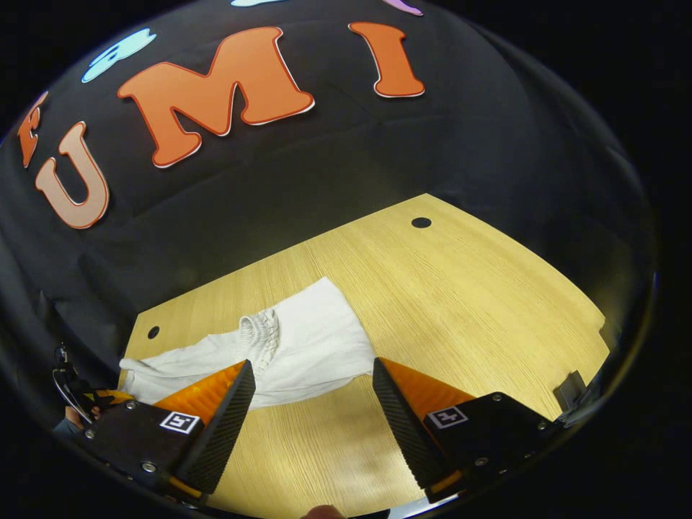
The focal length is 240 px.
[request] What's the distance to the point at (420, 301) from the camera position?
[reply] I'd say 0.411 meters.
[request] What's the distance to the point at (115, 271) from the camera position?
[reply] I'd say 0.415 meters.
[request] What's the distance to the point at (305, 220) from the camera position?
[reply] I'd say 0.596 meters.
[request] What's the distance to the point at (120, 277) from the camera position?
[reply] I'd say 0.437 meters.
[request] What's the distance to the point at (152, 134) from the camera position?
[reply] I'd say 0.270 meters.
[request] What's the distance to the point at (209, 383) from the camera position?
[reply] I'd say 0.094 meters.
